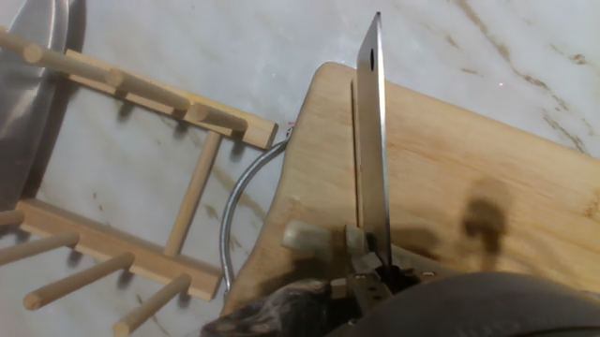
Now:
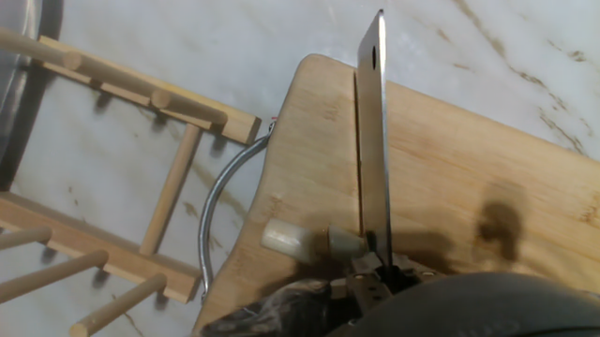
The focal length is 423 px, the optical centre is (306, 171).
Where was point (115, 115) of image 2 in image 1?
[138, 124]
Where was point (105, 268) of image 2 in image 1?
[131, 269]
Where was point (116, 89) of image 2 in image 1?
[141, 99]
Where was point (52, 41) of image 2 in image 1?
[79, 55]
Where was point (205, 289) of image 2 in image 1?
[227, 287]
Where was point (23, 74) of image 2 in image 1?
[52, 87]
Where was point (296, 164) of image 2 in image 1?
[314, 167]
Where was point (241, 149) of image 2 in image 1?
[259, 153]
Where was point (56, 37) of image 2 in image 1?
[80, 50]
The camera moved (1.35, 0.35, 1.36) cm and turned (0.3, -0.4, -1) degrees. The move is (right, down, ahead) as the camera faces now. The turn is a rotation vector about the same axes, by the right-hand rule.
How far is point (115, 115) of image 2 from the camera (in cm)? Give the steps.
Same point in image 1: (138, 124)
Lens distortion: small
Corrected for the turn = (138, 124) rotated by (-0.3, 0.4, 1) degrees = (142, 123)
Shift in x = 142 - 115 = 27 px
Pixels from centre = 142 - 306 = -164 px
Depth = (focal length · move right - pixels from centre · move ahead) / shift = (423 · 1.35 - (-164) · 1.36) / 27 = (571.05 - (-223.04)) / 27 = 794.09 / 27 = 29.4 cm
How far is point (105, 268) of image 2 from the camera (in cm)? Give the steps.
Same point in image 1: (131, 269)
Lens distortion: small
Corrected for the turn = (131, 269) rotated by (-0.3, 0.4, 1) degrees = (133, 268)
Shift in x = 133 - 105 = 28 px
Pixels from centre = 133 - 306 = -173 px
Depth = (focal length · move right - pixels from centre · move ahead) / shift = (423 · 1.35 - (-173) · 1.36) / 28 = (571.05 - (-235.28)) / 28 = 806.33 / 28 = 28.8 cm
